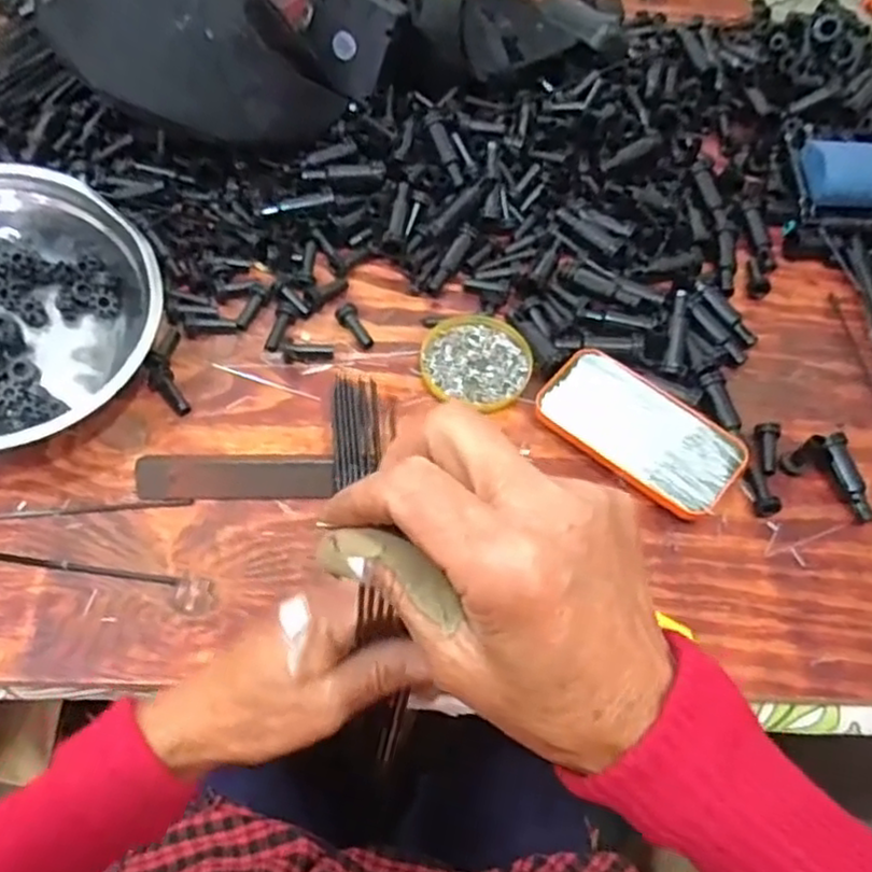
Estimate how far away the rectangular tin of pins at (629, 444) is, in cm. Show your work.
Endpoints: (554, 373), (728, 488)
Physical span: about 15.2 cm
Apparent span = sqrt((728 - 554)^2 + (488 - 373)^2) = 209 px
Focal length: about 740 px
Distance from the camera = focal length * physical span / apparent span = 740 * 15.2 / 209 = 53.8 cm
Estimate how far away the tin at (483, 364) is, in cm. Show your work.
Endpoints: (419, 363), (533, 363)
Physical span: about 8.9 cm
Apparent span = 533 - 419 = 114 px
Distance from the camera = focal length * physical span / apparent span = 740 * 8.9 / 114 = 57.8 cm
